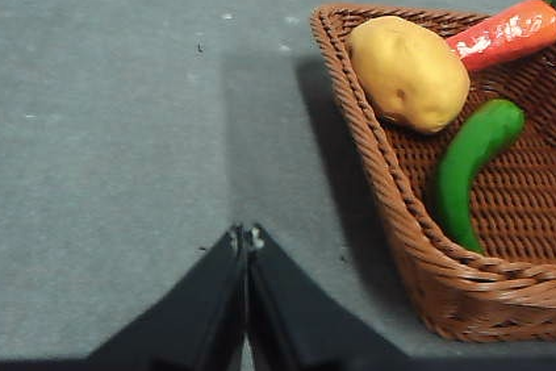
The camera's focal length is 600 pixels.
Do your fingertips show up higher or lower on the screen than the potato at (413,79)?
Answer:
lower
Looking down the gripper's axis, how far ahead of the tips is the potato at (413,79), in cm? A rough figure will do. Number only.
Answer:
24
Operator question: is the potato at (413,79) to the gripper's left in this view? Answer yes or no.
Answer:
no
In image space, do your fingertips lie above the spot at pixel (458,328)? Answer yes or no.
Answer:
yes
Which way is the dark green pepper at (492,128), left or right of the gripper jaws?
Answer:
right
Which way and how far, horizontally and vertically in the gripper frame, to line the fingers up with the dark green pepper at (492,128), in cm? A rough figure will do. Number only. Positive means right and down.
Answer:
[15, 6]
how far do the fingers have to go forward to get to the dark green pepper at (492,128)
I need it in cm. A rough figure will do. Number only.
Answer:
22
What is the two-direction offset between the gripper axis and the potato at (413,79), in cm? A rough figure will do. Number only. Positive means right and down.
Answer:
[10, 3]
